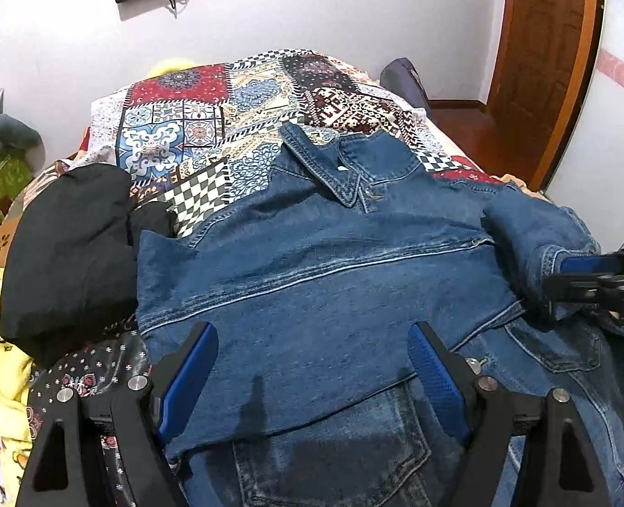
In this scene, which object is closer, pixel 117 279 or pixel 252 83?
pixel 117 279

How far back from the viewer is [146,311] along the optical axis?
0.667ft

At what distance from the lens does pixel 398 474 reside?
0.109 m

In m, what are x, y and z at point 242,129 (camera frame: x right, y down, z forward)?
(-0.128, -0.229, 0.474)

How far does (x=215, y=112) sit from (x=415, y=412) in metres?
0.597

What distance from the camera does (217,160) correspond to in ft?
1.209

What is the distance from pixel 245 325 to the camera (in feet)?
0.641

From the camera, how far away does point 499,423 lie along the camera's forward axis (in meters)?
0.050

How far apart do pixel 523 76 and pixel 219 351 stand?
216.8cm

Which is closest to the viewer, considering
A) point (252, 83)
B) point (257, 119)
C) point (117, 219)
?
point (117, 219)

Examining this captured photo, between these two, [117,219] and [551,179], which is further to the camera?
[551,179]

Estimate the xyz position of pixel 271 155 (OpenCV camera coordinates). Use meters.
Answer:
(-0.052, -0.128, 0.350)

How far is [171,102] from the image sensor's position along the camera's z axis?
0.483 meters

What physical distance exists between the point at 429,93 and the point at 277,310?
195.3 cm

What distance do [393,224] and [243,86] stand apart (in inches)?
20.90

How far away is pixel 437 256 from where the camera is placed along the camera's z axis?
0.784 ft

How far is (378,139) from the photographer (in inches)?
13.64

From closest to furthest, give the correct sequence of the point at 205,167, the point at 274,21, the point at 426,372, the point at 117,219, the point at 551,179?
the point at 426,372, the point at 117,219, the point at 205,167, the point at 551,179, the point at 274,21

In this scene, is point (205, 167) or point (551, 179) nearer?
point (205, 167)

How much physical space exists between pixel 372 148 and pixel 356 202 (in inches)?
3.86

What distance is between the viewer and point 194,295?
0.216m

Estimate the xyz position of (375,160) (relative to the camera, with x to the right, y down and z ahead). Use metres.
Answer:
(0.078, -0.113, 0.325)

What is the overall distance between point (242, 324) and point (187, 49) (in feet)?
4.529
